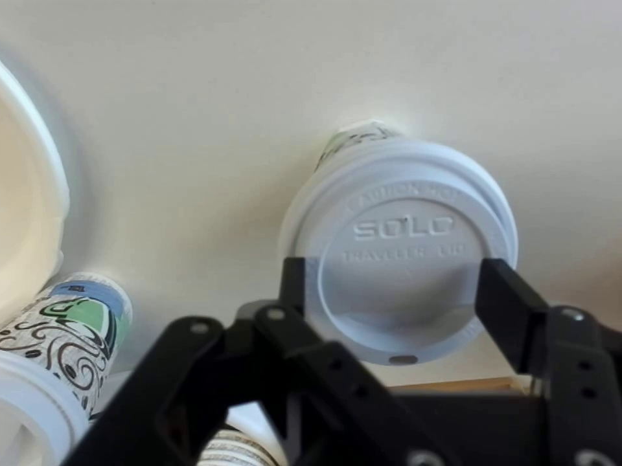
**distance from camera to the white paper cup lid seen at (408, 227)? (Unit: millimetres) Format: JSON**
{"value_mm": 164}

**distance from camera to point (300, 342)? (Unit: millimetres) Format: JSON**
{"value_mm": 109}

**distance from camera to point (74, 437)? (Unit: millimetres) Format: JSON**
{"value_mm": 240}

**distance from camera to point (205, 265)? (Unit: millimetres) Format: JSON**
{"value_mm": 332}

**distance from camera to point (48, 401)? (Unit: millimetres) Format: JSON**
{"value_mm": 230}

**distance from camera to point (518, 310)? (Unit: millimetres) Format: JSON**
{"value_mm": 135}

